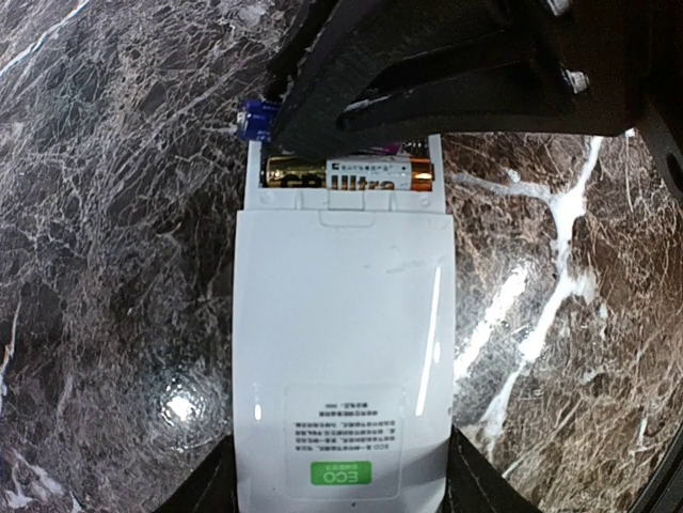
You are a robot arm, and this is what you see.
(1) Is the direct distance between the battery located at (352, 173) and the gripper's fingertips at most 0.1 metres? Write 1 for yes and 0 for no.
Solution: 1
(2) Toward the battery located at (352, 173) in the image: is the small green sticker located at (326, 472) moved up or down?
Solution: up
